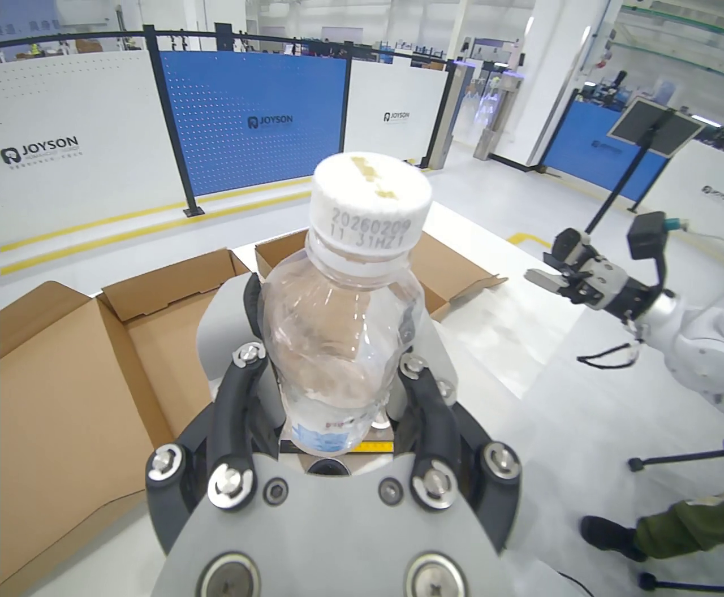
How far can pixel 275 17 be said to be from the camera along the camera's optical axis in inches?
74.81

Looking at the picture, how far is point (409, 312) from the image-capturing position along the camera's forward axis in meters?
0.099

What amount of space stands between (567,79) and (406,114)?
2241mm

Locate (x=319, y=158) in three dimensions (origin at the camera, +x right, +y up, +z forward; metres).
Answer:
(-0.237, 1.450, 2.709)

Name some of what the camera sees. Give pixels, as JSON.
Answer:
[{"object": "clear bottle", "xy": [339, 306]}]

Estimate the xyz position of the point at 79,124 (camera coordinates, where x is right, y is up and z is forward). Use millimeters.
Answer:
(-1564, 1054, 1457)

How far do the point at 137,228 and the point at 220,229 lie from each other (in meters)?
0.591

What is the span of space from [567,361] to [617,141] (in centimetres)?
402.0

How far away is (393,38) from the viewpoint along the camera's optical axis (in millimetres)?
3335

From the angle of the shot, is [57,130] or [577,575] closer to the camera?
[577,575]

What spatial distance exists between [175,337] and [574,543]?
1426 mm

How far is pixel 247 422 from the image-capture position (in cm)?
7.7

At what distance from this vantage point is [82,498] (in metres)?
0.235

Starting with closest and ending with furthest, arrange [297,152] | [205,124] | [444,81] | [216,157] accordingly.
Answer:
[205,124], [216,157], [297,152], [444,81]

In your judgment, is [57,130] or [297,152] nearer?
[57,130]

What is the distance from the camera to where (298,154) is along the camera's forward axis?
99.48 inches

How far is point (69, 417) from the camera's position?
28.3 cm

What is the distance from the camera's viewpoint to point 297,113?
2.266m
